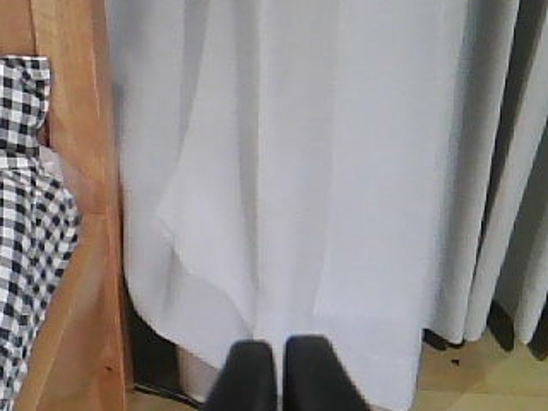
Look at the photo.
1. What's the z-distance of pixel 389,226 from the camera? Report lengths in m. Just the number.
1.107
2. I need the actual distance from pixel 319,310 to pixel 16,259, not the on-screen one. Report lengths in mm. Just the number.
504
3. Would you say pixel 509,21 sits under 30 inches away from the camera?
Nope.
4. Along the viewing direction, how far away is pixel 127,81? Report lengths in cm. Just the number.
103.3
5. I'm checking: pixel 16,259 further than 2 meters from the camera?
Nope.
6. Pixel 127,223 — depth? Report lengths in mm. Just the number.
1096
